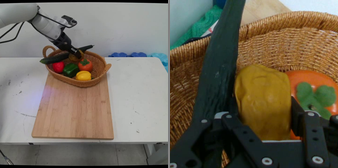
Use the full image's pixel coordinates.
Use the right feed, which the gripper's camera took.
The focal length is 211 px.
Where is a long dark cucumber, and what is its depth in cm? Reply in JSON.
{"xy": [220, 67], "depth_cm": 20.3}
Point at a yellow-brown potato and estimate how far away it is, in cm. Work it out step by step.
Location: (263, 100)
Edges: (237, 102), (290, 102)
Span in pixels = 290 - 237 = 53 px
Actual span: about 4.2 cm
Distance from the camera = focal length * actual span / span in pixels = 211 * 4.2 / 53 = 16.7 cm
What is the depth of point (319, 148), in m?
0.101
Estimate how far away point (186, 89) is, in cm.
26.8
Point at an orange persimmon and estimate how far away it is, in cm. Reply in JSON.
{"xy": [315, 91], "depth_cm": 22.2}
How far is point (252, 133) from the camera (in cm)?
11.6
